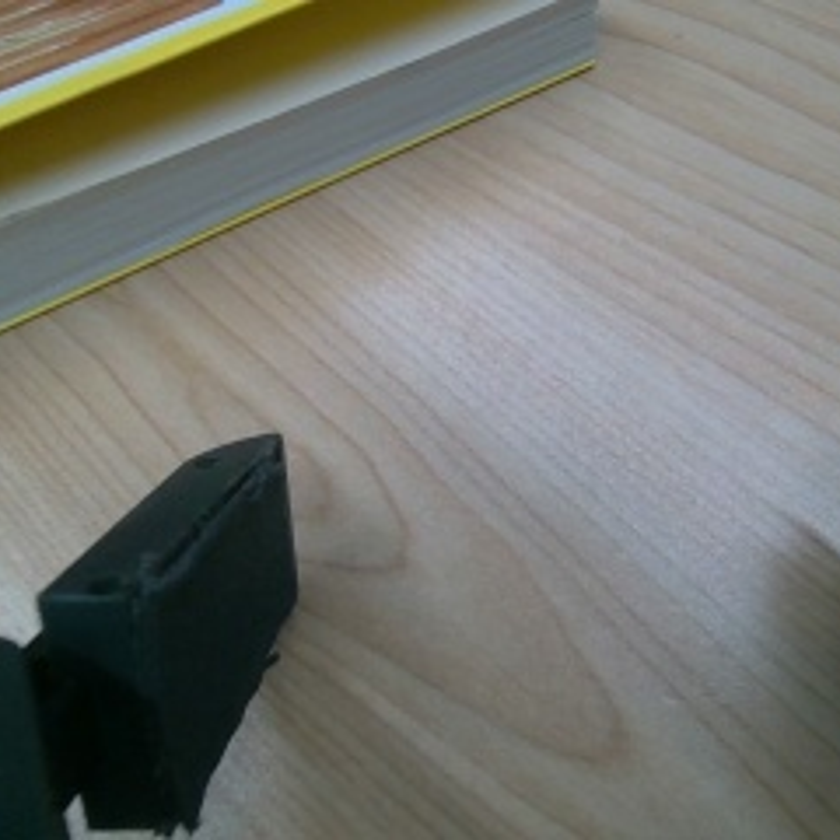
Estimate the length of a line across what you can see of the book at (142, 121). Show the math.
True size ~ 3.3 cm
Endpoints: (110, 48), (194, 240)
Size in pixels = sqrt((194 - 110)**2 + (240 - 48)**2) = 210 px
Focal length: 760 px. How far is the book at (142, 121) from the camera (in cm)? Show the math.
Depth = focal length * true size / size in pixels = 760 * 3.3 / 210 = 11.9 cm
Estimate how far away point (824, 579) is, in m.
0.10
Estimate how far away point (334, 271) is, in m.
0.13
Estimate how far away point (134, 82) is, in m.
0.11
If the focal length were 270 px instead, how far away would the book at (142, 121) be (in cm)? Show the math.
Depth = focal length * true size / size in pixels = 270 * 3.3 / 210 = 4.2 cm
